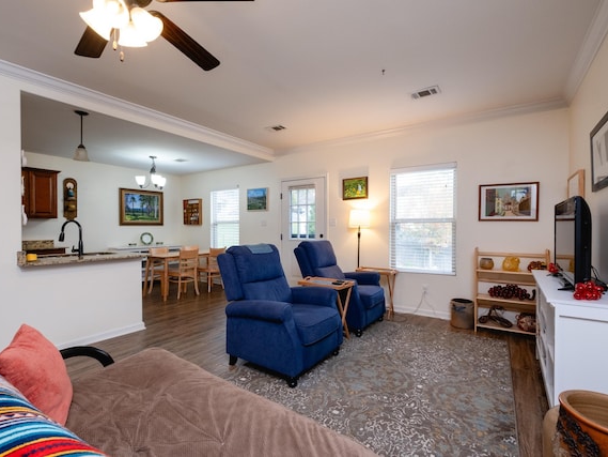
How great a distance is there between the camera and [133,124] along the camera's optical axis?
367 centimetres

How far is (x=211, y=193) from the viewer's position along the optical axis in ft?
22.1

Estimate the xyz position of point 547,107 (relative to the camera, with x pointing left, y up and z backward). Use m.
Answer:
(-2.69, 1.33, -3.34)

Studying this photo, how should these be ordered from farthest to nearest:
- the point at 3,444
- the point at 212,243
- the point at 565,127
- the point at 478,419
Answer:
the point at 212,243 > the point at 565,127 > the point at 478,419 > the point at 3,444

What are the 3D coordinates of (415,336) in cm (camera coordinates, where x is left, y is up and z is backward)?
(-122, -118, -335)

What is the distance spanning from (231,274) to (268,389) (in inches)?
37.9

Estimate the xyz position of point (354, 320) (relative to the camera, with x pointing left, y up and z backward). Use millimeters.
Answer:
(-555, -1010, -3364)

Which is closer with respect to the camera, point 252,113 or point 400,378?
point 400,378

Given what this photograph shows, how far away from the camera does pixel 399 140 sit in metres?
4.31

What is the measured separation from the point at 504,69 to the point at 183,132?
3681 mm

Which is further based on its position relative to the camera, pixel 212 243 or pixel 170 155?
pixel 212 243

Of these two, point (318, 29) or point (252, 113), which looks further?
point (252, 113)

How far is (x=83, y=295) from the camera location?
3.29 m

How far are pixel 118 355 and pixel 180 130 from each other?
108 inches

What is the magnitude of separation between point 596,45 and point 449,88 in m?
1.10

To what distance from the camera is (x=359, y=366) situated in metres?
2.65

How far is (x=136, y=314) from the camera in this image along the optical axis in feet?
12.1

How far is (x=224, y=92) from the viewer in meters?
3.15

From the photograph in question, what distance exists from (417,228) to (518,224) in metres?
1.16

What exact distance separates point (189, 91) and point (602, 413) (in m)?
3.68

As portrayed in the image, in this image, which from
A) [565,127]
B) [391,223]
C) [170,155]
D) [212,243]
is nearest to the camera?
[565,127]

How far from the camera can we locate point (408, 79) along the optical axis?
9.47ft

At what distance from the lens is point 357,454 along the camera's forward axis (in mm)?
941
